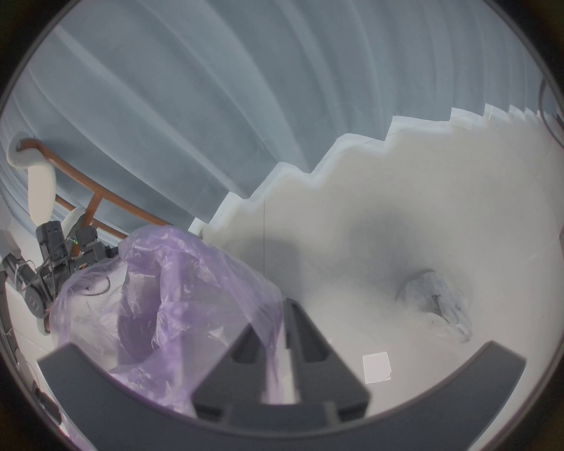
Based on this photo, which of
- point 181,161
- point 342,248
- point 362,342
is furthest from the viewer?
point 181,161

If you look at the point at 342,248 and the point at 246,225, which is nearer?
the point at 342,248

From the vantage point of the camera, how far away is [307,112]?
251 mm

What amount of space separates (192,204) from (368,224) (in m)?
0.476

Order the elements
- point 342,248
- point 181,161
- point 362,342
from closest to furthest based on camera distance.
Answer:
1. point 362,342
2. point 342,248
3. point 181,161

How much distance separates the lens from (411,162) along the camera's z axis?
0.247 m

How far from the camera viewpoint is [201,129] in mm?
265

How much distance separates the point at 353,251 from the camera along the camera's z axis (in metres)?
0.247

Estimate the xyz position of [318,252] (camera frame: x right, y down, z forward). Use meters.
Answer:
(0.069, 0.049, 0.282)

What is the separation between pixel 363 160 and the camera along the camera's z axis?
1.029 feet

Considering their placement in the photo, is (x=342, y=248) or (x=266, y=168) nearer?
(x=342, y=248)

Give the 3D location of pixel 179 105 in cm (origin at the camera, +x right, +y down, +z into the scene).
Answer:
(-19.7, -23.3, 21.2)

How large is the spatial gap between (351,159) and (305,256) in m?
0.255

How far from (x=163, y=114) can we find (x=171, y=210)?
1.277ft

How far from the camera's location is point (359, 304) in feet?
0.671

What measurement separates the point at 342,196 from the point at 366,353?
28.7 cm

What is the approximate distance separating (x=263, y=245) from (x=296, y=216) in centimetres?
10.6

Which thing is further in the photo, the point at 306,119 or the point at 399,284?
the point at 306,119

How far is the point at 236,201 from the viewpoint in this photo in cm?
51.8

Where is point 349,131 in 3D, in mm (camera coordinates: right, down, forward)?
(176, -247, 338)

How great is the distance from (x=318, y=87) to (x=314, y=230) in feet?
0.948

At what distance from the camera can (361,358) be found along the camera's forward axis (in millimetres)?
164

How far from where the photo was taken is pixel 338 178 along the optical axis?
0.331 metres
